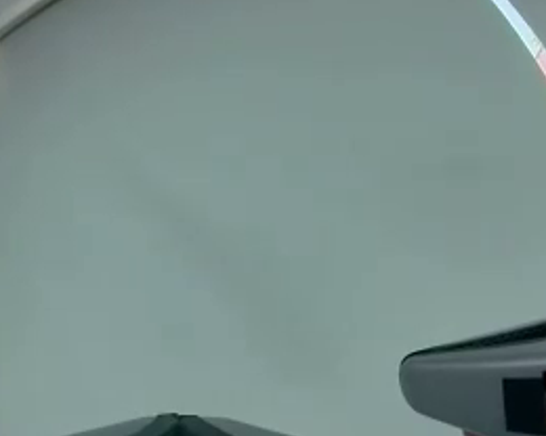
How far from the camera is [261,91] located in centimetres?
73.7

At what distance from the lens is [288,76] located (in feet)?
2.420

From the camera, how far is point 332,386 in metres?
0.531

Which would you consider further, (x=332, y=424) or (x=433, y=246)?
(x=433, y=246)

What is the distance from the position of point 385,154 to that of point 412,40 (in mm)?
307

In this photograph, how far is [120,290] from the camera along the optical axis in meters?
0.649

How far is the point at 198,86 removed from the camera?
76.9 cm

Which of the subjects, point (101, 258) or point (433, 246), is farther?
point (101, 258)

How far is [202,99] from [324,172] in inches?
13.73

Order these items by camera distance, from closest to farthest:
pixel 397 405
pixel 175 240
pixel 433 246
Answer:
pixel 397 405, pixel 433 246, pixel 175 240

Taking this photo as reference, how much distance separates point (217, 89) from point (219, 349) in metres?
0.603

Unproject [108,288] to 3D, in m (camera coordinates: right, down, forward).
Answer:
(-0.377, 0.162, 0.654)

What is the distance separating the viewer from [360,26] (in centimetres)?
74.9

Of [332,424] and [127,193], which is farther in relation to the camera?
[127,193]

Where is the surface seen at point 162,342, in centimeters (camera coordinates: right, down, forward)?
(-22.2, 26.4, 60.3)

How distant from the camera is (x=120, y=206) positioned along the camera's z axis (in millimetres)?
709

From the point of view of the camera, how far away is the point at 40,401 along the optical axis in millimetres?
590

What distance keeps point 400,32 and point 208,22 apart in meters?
0.494

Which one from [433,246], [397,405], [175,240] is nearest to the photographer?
[397,405]

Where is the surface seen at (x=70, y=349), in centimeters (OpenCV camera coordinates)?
(-48.2, 32.2, 62.2)

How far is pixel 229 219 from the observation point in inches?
26.04

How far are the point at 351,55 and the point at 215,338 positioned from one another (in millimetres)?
693

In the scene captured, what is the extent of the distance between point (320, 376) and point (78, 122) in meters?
0.909
